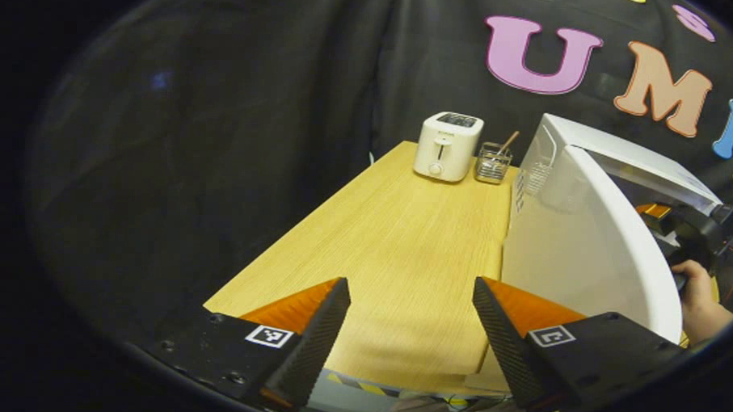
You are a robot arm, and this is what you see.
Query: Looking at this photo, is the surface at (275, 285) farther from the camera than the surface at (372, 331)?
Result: Yes
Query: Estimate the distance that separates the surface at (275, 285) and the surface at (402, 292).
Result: 169 millimetres
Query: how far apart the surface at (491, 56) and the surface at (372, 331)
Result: 740 millimetres
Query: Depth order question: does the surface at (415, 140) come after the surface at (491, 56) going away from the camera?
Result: Yes
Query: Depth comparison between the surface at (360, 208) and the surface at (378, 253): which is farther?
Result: The surface at (360, 208)
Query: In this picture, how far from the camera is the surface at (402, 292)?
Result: 322 millimetres
